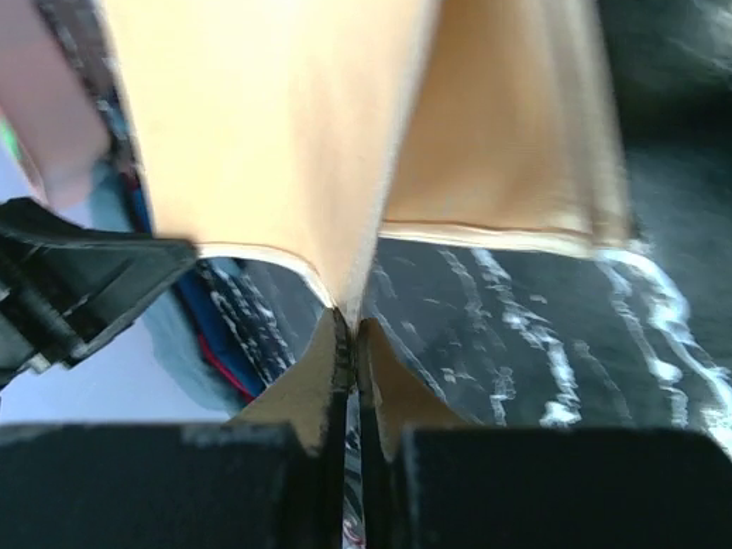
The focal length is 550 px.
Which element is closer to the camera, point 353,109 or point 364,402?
point 364,402

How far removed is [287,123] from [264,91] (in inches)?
0.72

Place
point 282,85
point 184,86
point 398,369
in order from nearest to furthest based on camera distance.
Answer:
point 398,369 → point 282,85 → point 184,86

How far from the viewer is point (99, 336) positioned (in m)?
0.303

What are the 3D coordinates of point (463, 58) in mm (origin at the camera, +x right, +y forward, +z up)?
(27, 149, 59)

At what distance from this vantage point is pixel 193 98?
0.894ft

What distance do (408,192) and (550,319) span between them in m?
0.064

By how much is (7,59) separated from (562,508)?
63.9 cm

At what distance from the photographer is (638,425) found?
7.07 inches

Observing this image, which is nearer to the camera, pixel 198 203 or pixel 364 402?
pixel 364 402

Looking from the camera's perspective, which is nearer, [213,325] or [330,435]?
[330,435]

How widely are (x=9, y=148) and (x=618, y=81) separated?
2.238 ft

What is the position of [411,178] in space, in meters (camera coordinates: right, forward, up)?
(0.015, 0.181, 0.032)

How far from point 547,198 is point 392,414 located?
9.3 centimetres

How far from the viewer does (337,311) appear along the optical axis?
0.144 m

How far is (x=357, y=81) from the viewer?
18.5 cm

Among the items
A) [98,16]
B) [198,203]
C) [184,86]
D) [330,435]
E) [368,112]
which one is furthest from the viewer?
[98,16]

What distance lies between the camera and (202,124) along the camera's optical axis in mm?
277

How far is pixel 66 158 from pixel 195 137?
1.096 ft

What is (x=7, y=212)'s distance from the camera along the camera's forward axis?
306mm

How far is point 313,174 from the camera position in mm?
232

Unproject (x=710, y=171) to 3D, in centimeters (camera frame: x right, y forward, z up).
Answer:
(7.6, 12.0, 2.3)

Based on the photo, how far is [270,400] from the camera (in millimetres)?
89
